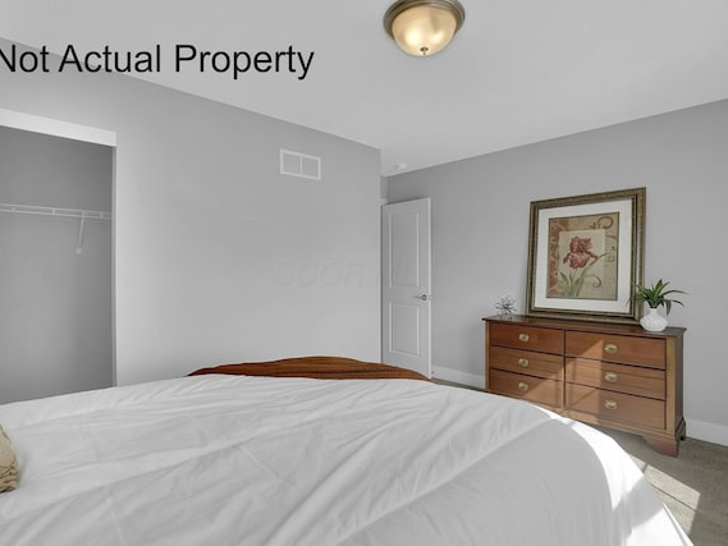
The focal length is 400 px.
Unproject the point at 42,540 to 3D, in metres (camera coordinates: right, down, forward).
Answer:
(-0.61, 0.51, 0.76)

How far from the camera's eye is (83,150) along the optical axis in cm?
309

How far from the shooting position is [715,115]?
3.04 meters

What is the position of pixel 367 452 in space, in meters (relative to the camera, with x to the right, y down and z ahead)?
(0.01, 0.50, 1.13)

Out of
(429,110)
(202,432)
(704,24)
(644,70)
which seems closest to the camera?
(202,432)

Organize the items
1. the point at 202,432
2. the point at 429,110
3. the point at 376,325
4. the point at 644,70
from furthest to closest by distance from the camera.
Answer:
the point at 376,325
the point at 429,110
the point at 644,70
the point at 202,432

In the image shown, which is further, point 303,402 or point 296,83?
point 296,83

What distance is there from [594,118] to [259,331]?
10.6 ft

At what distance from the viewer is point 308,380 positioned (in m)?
1.89

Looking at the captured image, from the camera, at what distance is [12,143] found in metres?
2.82

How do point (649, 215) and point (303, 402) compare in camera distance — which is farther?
point (649, 215)

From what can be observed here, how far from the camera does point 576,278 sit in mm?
3669

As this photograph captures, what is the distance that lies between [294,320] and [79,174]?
2014 millimetres

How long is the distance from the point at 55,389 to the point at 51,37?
2398 mm

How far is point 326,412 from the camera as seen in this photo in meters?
1.48

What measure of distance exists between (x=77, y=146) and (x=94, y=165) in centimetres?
17

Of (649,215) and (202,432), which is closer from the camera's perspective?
(202,432)

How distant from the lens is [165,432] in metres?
1.27

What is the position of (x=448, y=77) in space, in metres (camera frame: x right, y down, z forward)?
(0.54, -1.26, 2.61)

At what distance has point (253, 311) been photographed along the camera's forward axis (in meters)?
3.16

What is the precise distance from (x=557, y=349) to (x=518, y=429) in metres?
2.29

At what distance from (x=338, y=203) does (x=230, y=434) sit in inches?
108

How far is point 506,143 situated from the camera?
3.99 meters
